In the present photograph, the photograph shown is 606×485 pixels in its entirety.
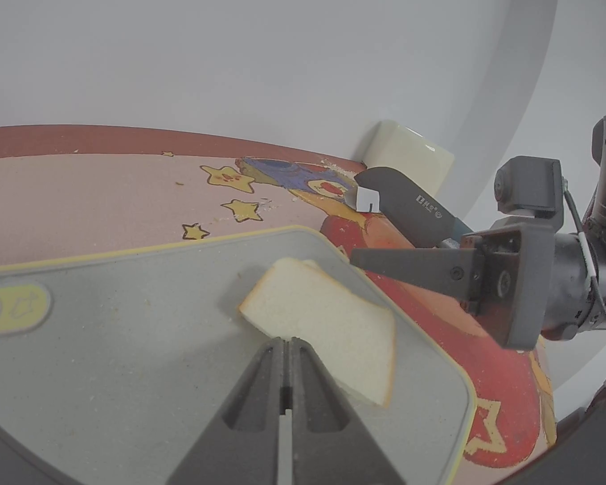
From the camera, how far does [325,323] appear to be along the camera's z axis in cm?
9.7

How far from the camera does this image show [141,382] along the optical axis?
6.8 centimetres

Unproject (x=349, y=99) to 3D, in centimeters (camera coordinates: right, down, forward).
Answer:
(11.6, -33.2, 48.7)

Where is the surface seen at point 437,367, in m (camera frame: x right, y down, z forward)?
(0.092, 0.085, 0.139)

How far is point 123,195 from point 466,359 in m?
0.30

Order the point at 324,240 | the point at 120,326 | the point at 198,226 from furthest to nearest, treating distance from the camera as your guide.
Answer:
the point at 324,240, the point at 198,226, the point at 120,326

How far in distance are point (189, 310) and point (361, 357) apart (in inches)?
3.20

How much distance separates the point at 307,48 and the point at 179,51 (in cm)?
22.7

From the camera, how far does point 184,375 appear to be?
7.9 centimetres

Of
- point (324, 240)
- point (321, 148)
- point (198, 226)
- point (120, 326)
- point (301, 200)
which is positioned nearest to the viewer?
point (120, 326)

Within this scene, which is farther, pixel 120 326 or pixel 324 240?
pixel 324 240

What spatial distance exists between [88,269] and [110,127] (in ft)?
0.84

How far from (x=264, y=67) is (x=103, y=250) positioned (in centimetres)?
36.6

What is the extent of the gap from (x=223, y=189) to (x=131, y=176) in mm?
87

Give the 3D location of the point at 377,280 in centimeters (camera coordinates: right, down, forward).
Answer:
(6.4, 3.3, 19.8)

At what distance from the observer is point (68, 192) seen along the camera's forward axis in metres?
0.12

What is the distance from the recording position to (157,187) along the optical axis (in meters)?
0.17

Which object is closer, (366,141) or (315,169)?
(315,169)

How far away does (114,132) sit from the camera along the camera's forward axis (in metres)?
0.22

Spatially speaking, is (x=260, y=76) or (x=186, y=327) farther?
(x=260, y=76)

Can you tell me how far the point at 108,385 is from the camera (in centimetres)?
6.1

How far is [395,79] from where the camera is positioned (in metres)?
0.54

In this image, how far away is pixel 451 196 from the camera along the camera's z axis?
3.972 feet
